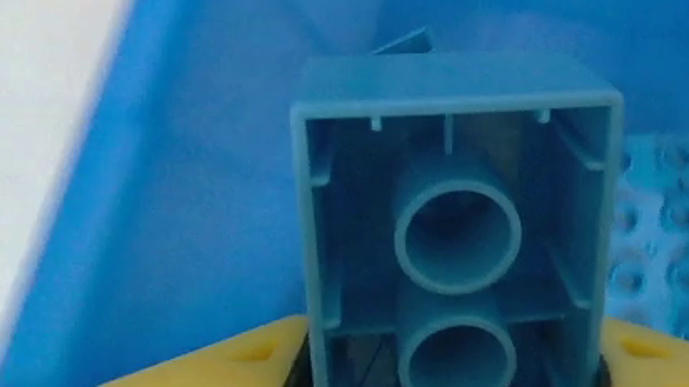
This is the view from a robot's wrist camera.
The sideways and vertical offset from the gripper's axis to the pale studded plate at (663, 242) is 59 millimetres right and 38 millimetres down.
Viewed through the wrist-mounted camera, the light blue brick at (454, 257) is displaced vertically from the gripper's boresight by 23 millimetres up.
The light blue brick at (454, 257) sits 76 millimetres from the camera.
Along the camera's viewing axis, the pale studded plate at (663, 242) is 177 millimetres out.
